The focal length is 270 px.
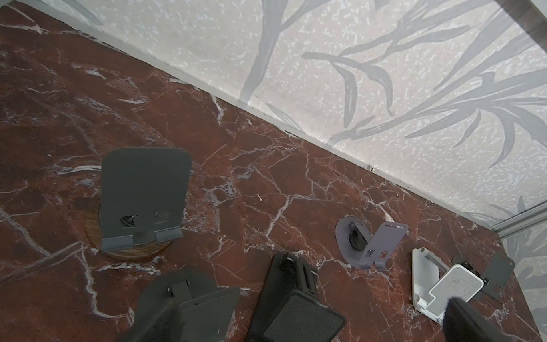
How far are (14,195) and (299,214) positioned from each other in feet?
1.065

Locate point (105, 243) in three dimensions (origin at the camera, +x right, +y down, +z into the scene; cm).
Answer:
(-15.2, 6.2, 27.9)

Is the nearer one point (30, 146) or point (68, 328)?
point (68, 328)

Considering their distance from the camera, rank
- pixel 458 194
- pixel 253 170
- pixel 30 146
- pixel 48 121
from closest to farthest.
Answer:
pixel 30 146 < pixel 48 121 < pixel 253 170 < pixel 458 194

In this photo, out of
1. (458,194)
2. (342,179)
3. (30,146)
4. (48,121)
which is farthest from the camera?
(458,194)

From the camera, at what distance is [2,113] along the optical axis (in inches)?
13.40

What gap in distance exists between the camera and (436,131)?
20.61 inches

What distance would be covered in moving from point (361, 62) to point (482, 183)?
0.464 metres

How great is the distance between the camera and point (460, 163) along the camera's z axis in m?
0.579

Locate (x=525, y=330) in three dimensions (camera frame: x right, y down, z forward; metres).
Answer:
(0.556, 0.329, 0.528)

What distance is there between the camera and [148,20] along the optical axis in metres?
0.456

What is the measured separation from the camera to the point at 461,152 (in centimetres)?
55.3

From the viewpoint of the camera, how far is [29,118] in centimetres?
35.0

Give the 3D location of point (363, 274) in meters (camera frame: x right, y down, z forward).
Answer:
(0.148, 0.157, 0.427)

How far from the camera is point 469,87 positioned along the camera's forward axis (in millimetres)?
444

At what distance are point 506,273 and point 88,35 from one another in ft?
2.719

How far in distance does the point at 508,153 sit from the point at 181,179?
0.670 metres

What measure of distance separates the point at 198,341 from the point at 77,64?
37.6cm

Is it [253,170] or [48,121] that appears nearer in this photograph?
[48,121]

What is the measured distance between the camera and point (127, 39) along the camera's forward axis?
48.5 centimetres

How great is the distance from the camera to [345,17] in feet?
1.309

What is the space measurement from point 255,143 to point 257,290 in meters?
0.223
